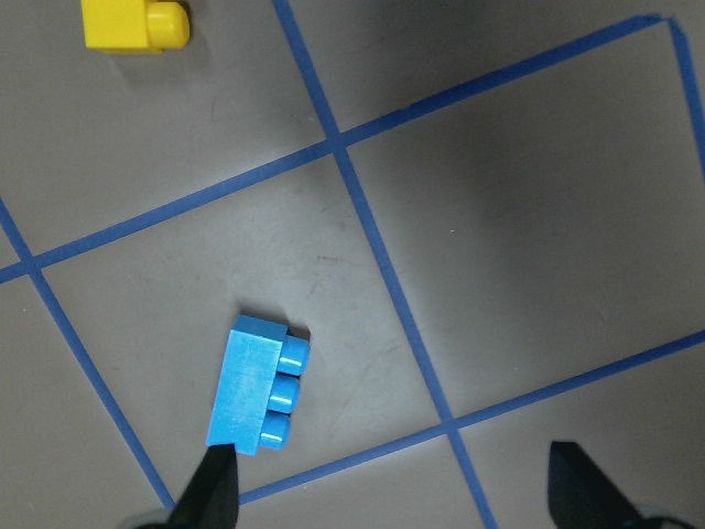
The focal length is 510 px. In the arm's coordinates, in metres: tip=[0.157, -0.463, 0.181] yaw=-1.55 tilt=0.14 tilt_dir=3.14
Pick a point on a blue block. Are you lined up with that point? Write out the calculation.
Blue block: at (266, 360)
Spot straight below the gripper: (374, 280)
Error right in the picture: about -0.075 m
Error up in the picture: about -0.053 m
Picture right, in the arm's axes = (cos(yaw), sin(yaw)) = (cos(-1.55), sin(-1.55)) = (0.021, -1.000)
Picture up, in the arm's axes = (-sin(yaw), cos(yaw)) = (1.000, 0.021)
Move = error right * picture right + error up * picture up = -0.075 * (0.021, -1.000) + (-0.053) * (1.000, 0.021) = (-0.055, 0.074) m
New position = tip + move = (0.157, -0.463) + (-0.055, 0.074) = (0.102, -0.389) m
Length of the move = sqrt((-0.055)^2 + 0.074^2) = 0.092 m
Lined up (within 0.02 m)? 0.092 >= 0.02, so no
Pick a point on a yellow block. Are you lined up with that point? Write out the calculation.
Yellow block: at (118, 27)
Spot straight below the gripper: (374, 280)
Error right in the picture: about -0.151 m
Error up in the picture: about 0.161 m
Picture right, in the arm's axes = (cos(yaw), sin(yaw)) = (cos(-1.55), sin(-1.55)) = (0.021, -1.000)
Picture up, in the arm's axes = (-sin(yaw), cos(yaw)) = (1.000, 0.021)
Move = error right * picture right + error up * picture up = -0.151 * (0.021, -1.000) + 0.161 * (1.000, 0.021) = (0.158, 0.154) m
New position = tip + move = (0.157, -0.463) + (0.158, 0.154) = (0.315, -0.309) m
Length of the move = sqrt(0.158^2 + 0.154^2) = 0.221 m
Lined up (within 0.02 m)? 0.221 >= 0.02, so no
